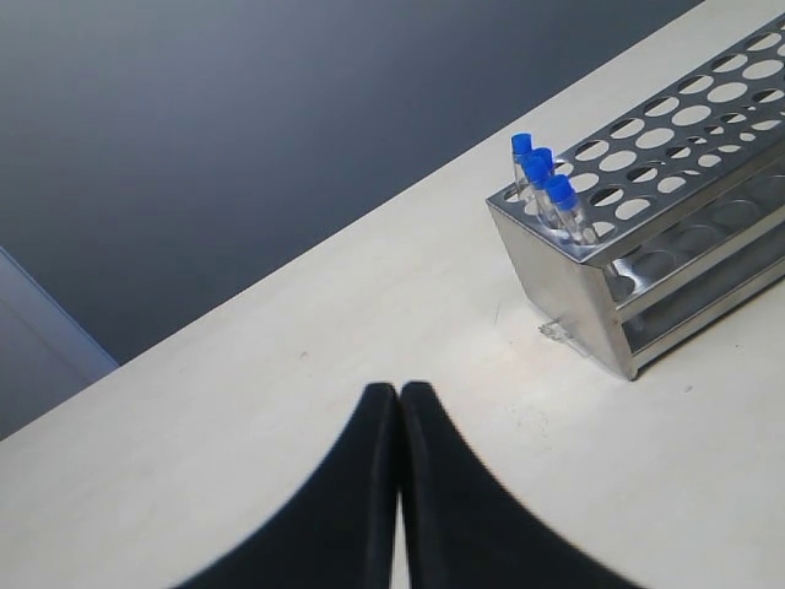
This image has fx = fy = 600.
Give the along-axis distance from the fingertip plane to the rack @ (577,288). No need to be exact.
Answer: 8 inches
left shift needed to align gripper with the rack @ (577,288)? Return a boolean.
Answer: False
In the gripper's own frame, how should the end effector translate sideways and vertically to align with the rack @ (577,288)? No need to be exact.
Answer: 4 inches right / 2 inches down
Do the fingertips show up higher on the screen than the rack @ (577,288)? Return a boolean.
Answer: False
